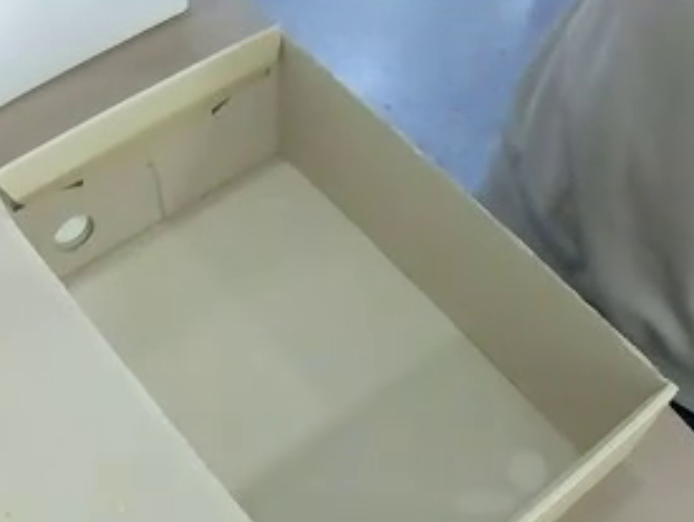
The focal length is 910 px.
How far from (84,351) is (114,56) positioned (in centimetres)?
36.5

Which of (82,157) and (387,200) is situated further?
(387,200)

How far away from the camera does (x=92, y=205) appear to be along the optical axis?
562 mm

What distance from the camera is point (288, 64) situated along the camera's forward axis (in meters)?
0.587

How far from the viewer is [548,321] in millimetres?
504

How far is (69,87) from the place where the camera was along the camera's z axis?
70.4 centimetres

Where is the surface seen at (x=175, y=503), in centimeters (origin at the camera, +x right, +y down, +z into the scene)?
(-7.7, 10.9, 40.0)

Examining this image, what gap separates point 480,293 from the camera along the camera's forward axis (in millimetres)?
548

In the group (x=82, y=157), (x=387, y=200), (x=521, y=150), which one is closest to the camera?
(x=82, y=157)

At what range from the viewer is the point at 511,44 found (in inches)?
88.50

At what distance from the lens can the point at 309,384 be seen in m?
0.566

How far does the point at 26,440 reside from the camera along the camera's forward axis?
17.23 inches

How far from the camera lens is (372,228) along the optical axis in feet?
2.039

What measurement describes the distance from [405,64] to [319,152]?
5.297 ft

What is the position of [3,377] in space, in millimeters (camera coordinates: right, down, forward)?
(-179, 59, 452)

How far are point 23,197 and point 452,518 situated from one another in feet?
1.032

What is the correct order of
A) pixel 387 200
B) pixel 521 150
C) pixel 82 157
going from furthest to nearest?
pixel 521 150
pixel 387 200
pixel 82 157

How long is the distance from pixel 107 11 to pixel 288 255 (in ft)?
0.849

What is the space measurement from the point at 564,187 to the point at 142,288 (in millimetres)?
320

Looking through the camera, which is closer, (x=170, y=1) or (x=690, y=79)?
(x=690, y=79)

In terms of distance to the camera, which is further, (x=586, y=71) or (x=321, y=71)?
(x=586, y=71)

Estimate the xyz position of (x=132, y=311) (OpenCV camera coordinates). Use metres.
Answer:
(-0.140, 0.032, 0.586)

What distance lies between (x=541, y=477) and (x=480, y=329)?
0.100 metres
